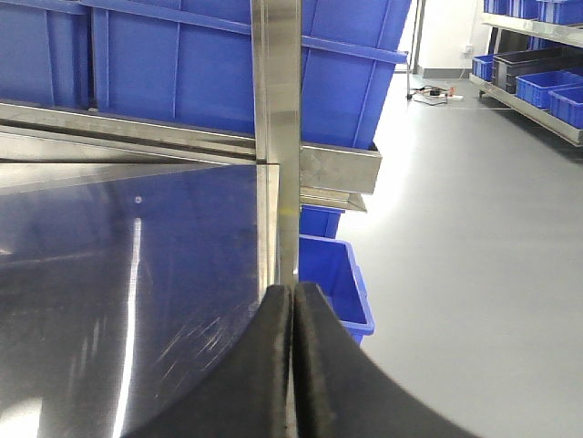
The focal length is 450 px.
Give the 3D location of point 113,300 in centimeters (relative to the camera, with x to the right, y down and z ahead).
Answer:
(-14.2, 7.7, 36.1)

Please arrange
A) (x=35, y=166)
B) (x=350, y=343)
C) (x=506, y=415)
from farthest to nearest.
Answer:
(x=506, y=415) > (x=35, y=166) > (x=350, y=343)

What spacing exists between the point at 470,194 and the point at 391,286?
1.00m

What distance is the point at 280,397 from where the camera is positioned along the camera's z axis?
69mm

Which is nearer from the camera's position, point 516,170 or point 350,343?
point 350,343

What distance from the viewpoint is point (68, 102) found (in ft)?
2.32

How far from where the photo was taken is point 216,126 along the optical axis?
0.73 meters

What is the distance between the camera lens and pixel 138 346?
31.6cm

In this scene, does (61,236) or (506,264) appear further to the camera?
(506,264)

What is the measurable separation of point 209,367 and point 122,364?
58 mm

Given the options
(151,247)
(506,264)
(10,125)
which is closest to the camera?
(151,247)

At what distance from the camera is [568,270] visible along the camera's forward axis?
5.920 ft

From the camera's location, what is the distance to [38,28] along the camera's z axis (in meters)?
0.65

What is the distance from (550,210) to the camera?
2.28 meters

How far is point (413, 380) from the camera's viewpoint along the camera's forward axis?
4.279ft

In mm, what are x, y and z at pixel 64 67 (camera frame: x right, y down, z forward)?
(-342, -207, 684)

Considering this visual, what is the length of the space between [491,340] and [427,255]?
0.50 meters

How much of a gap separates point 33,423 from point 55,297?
0.406ft

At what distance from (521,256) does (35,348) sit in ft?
6.39

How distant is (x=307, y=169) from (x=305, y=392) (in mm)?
642

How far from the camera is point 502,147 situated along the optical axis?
3097 millimetres

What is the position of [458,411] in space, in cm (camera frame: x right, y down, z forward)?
(44.4, 55.0, 121.1)

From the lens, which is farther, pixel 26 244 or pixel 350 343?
pixel 26 244
